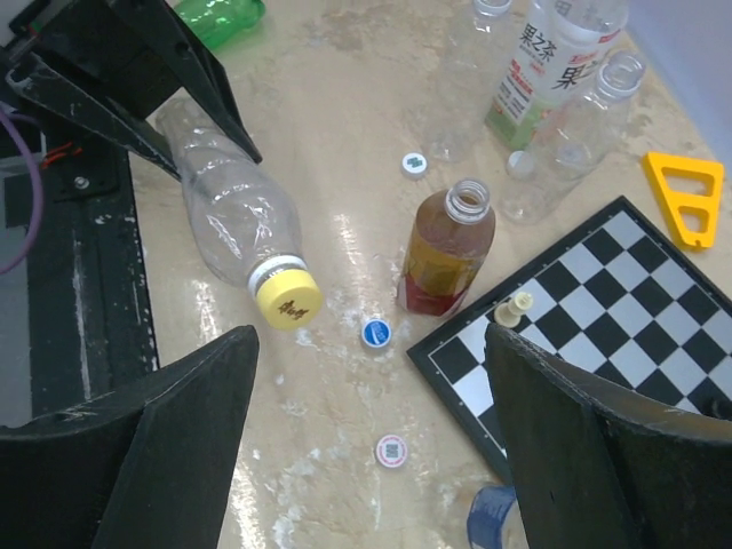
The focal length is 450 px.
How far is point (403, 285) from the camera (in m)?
0.428
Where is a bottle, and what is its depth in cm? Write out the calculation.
Position in the image: (243, 216)
Opposite edges: (192, 227), (287, 196)
Span in pixels = √((287 - 192)² + (227 - 196)²) = 100 px
True span ≈ 5.3 cm
Distance from the camera = focal length × true span / span in pixels = 450 × 5.3 / 100 = 23.9 cm
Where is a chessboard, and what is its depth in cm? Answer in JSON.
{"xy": [623, 308], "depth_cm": 46.1}
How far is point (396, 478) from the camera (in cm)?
40.8
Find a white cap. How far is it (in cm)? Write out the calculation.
Position in the image: (390, 451)
Opposite edges: (391, 435), (391, 468)
Span in pixels = 468 - 435 = 33 px
True span ≈ 2.9 cm
Distance from the camera = focal length × true span / span in pixels = 450 × 2.9 / 33 = 39.5 cm
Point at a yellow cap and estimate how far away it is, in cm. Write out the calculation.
Position in the image: (291, 297)
Opposite edges: (263, 314), (315, 285)
Span in pixels = √((315 - 263)² + (314 - 285)²) = 60 px
True span ≈ 2.7 cm
Distance from the camera = focal length × true span / span in pixels = 450 × 2.7 / 60 = 20.2 cm
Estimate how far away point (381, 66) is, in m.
0.593
